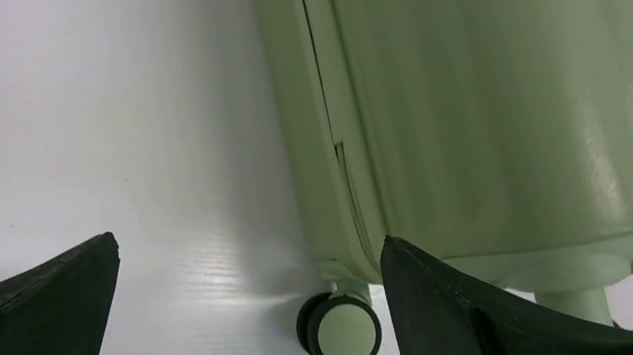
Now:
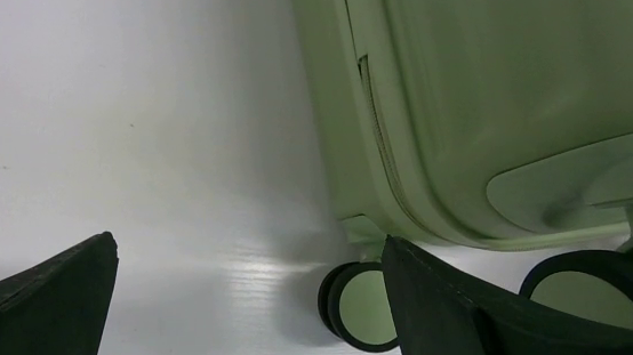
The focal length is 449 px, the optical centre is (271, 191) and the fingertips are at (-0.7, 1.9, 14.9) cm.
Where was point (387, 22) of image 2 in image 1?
[360, 120]
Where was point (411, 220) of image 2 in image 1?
[378, 274]
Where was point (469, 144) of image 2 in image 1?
[426, 229]
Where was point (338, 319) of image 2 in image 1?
[316, 342]
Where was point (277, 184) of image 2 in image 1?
[255, 225]
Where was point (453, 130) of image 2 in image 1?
[413, 216]
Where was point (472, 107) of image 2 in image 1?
[429, 204]
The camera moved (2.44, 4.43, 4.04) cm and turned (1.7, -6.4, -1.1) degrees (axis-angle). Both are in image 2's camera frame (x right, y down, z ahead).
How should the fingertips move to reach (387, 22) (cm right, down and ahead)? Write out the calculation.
In image 1: (360, 120)
Lens distortion: small
Without the rotation = (360, 120) rotated by (-1.7, 6.4, 1.1) degrees = (414, 134)
Disparity in y = 134 - 22 = 112 px
Pixels from centre = 134 - 191 = -57 px
Depth = (focal length * move down - pixels from centre * move ahead) / disparity = (449 * 4.43 - (-57) * 4.04) / 112 = (1989.07 - (-230.28)) / 112 = 2219.35 / 112 = 19.8 cm
Right of the camera = (x - centre x) * depth / focal length = (387 - 271) * 19.8 / 449 = 5.1 cm
Down from the camera = (y - centre y) * depth / focal length = (22 - 191) * 19.8 / 449 = -7.5 cm
Offset = (right, down, depth) - fingertips = (5.1, -7.5, 19.8) - (-0.7, 1.9, 14.9) = (5.8, -9.4, 4.9) cm
Between the fingers? no
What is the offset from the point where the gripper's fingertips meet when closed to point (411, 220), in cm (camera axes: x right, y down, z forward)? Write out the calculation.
In image 1: (378, 274)
Lens distortion: small
Without the rotation = (378, 274) rotated by (-1.7, 6.4, 1.1) degrees = (432, 294)
Disparity in y = 294 - 220 = 74 px
Pixels from centre = 294 - 191 = 103 px
Depth = (focal length * move down - pixels from centre * move ahead) / disparity = (449 * 4.43 - 103 * 4.04) / 74 = (1989.07 - 416.12) / 74 = 1572.95 / 74 = 21.3 cm
Right of the camera = (x - centre x) * depth / focal length = (411 - 271) * 21.3 / 449 = 6.6 cm
Down from the camera = (y - centre y) * depth / focal length = (220 - 191) * 21.3 / 449 = 1.4 cm
Offset = (right, down, depth) - fingertips = (6.6, 1.4, 21.3) - (-0.7, 1.9, 14.9) = (7.3, -0.5, 6.4) cm
Between the fingers? no
